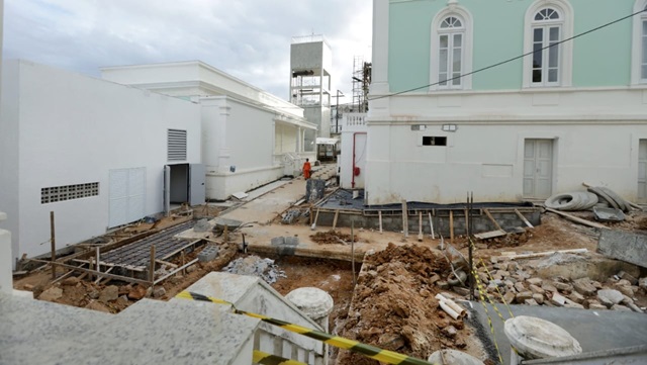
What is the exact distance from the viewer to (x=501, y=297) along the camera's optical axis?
16.7 ft

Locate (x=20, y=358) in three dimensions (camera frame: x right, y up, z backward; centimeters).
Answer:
(-128, -74, -137)

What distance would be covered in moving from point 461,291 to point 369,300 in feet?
6.58

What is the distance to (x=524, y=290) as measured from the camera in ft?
18.3

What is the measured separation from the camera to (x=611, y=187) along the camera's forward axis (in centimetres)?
1027

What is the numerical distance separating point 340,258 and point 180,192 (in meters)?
8.70

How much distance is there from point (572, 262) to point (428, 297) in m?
3.24

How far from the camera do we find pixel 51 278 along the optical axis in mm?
7098

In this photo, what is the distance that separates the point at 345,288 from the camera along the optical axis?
7438mm

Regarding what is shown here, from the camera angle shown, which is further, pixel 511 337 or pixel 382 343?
pixel 382 343

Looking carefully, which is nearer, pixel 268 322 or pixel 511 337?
pixel 268 322

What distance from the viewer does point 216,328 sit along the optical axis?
160cm

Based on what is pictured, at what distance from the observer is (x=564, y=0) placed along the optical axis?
10180 millimetres

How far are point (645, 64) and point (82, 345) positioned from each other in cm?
1476

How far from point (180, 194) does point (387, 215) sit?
8939 mm

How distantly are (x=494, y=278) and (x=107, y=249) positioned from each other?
922cm

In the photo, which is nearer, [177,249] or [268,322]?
[268,322]

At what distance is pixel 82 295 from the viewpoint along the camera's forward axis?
6.37 m

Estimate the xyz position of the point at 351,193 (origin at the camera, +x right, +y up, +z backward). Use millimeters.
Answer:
(1301, -520, -15125)

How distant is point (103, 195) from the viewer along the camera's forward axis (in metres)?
9.80

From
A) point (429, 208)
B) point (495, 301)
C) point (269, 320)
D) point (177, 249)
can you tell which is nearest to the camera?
point (269, 320)

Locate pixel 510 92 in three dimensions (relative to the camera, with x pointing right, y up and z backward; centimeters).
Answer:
(617, 298, -1070)

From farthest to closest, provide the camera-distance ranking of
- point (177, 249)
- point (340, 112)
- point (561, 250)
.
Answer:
point (340, 112), point (177, 249), point (561, 250)
